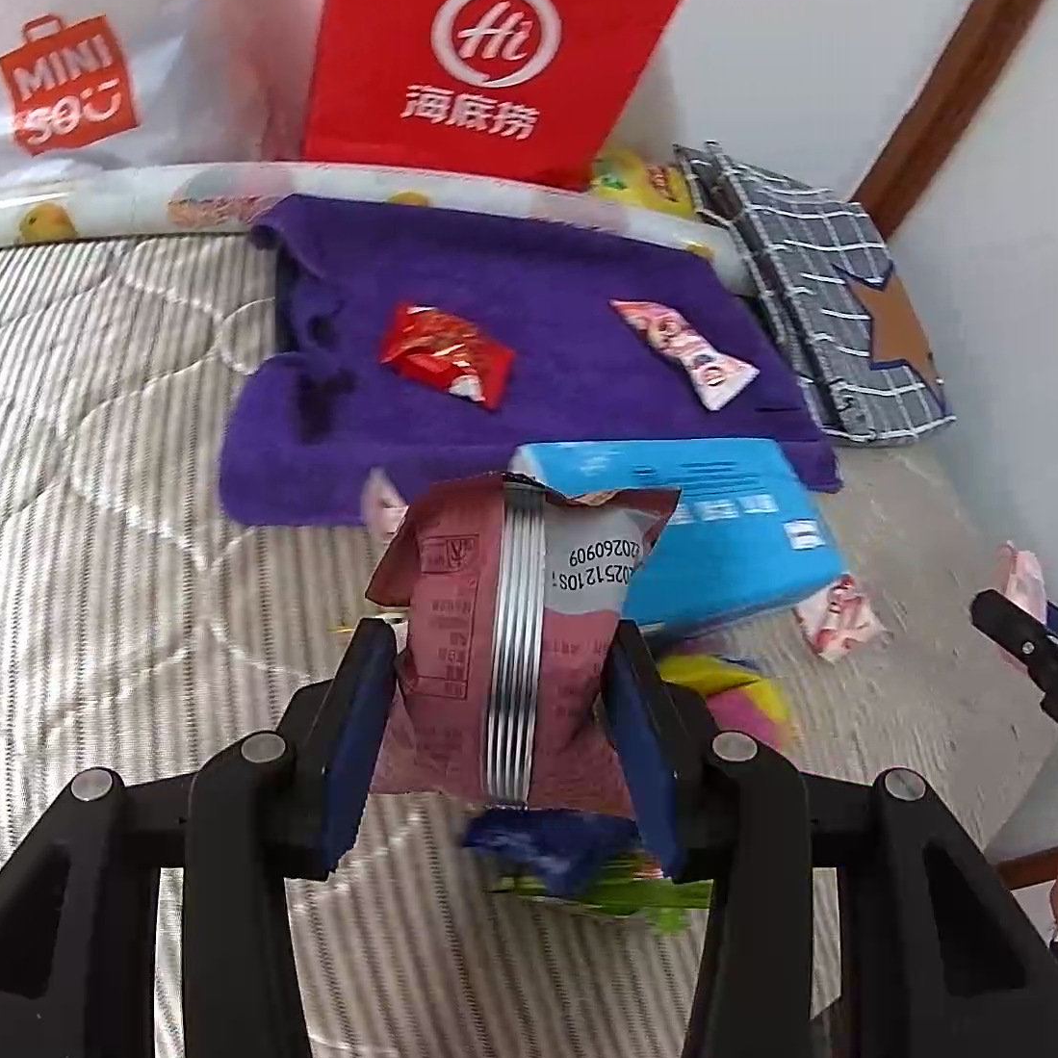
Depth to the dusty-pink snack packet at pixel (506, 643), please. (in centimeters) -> 9.6 cm
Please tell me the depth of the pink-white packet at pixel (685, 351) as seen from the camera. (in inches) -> 14.4 in
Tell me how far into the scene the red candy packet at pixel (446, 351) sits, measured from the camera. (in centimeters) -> 30.0 cm
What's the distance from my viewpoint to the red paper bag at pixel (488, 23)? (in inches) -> 12.0 in
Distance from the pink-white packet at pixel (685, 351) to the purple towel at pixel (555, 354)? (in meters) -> 0.087 m
